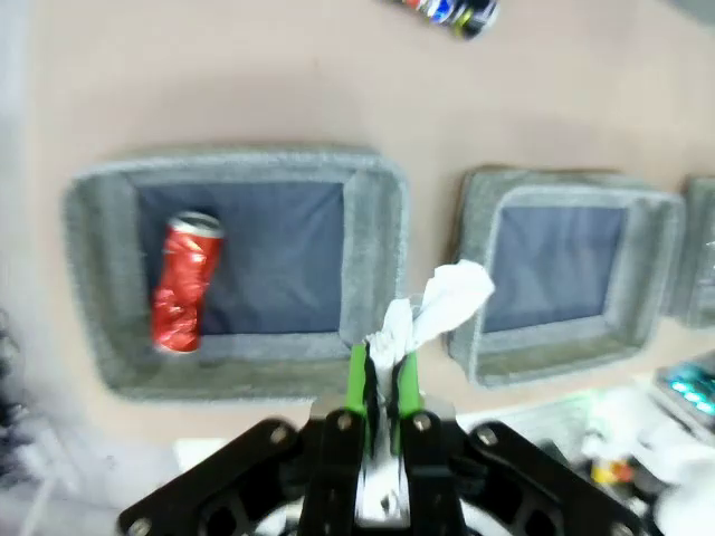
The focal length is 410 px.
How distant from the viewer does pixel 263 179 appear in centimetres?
36.2

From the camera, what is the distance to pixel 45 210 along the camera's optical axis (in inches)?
13.10

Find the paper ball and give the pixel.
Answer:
[430, 313]

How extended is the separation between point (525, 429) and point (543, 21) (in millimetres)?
744

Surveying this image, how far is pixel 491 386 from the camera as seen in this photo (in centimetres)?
41.1

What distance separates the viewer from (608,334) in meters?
0.50

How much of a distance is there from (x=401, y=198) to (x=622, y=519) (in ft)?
0.90

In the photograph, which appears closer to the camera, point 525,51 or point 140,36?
point 140,36

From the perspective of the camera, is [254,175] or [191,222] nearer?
[191,222]

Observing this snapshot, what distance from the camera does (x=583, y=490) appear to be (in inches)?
3.02

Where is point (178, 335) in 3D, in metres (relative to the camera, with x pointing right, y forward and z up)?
(-0.174, 0.354, -0.058)

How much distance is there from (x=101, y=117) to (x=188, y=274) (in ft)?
0.60

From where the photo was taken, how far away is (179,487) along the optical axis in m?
0.08

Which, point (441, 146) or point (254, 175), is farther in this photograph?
point (441, 146)

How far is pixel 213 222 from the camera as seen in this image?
1.161 ft

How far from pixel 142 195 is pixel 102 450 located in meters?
1.72

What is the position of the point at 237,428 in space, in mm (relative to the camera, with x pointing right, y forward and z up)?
(-156, 465, -192)

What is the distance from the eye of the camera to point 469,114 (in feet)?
1.25
